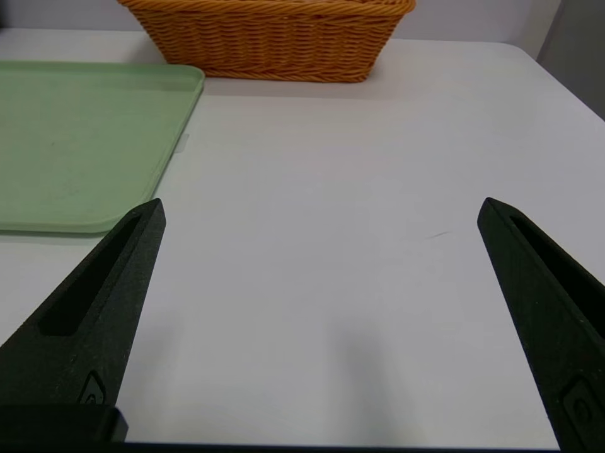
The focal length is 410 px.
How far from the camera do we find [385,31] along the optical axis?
0.396 meters

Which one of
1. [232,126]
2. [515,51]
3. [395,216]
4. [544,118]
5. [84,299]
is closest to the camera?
[84,299]

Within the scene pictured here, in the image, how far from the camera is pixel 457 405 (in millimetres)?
184

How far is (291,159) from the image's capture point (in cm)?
32.8

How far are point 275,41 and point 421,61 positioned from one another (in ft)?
0.643

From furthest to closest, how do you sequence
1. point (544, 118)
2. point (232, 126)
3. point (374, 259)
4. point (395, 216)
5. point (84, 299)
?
point (544, 118), point (232, 126), point (395, 216), point (374, 259), point (84, 299)

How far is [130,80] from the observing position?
1.408ft

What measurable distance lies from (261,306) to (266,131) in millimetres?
189

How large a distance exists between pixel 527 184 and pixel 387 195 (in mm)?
112

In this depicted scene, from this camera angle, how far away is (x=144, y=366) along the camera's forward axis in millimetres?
190

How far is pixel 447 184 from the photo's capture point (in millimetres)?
310

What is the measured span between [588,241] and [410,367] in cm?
16.2

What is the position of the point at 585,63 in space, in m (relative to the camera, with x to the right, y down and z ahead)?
(0.411, -0.237, 0.609)

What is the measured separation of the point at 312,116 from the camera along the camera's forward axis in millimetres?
385

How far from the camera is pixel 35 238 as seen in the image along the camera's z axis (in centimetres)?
24.9

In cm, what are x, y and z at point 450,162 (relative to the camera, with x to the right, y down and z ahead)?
(11.9, -5.1, 33.3)

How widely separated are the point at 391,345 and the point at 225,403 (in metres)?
0.085

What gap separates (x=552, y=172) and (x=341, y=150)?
167mm

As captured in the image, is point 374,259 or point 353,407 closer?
point 353,407

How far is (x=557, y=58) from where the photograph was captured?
60.5 centimetres

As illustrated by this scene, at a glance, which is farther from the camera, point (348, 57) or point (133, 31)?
point (133, 31)

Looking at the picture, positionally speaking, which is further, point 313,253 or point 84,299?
point 313,253

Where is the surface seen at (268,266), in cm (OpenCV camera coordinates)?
(-2.1, 2.4, 24.1)
